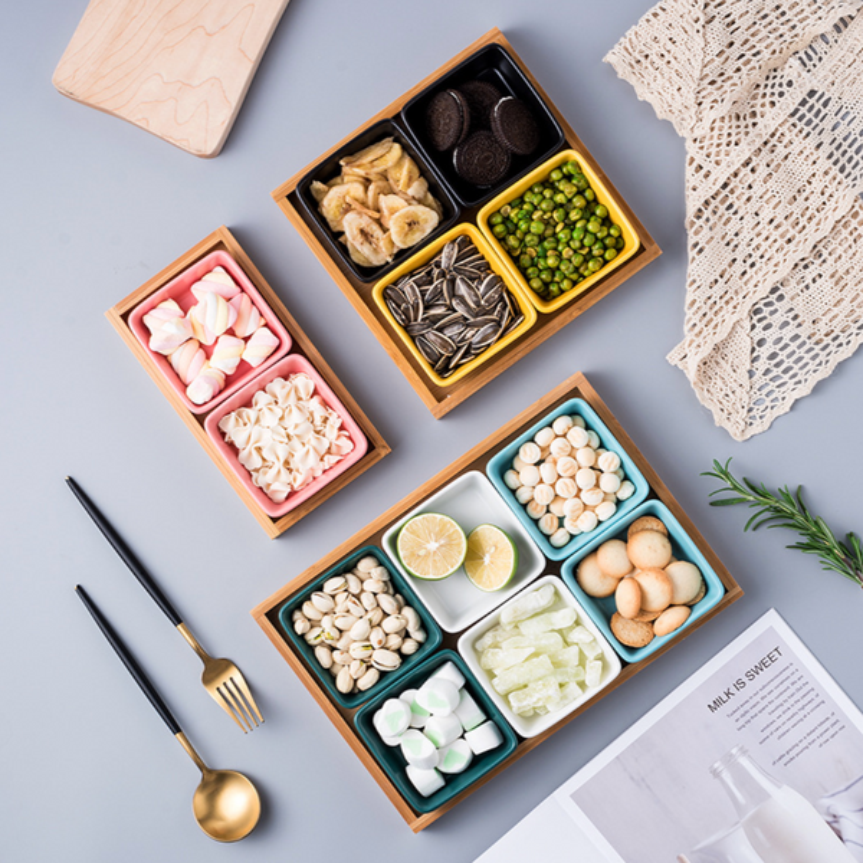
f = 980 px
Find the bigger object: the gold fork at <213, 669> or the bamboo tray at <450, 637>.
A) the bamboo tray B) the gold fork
A
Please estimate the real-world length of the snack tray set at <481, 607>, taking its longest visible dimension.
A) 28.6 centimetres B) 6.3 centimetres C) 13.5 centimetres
A
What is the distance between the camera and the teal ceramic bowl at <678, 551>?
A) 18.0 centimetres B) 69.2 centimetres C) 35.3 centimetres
B
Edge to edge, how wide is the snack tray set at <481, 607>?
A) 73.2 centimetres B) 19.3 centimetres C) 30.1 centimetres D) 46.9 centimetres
B
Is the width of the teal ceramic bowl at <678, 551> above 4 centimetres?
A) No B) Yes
B
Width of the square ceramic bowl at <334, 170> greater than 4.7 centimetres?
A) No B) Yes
B
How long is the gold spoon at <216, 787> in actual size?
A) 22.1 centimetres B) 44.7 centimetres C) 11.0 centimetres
A
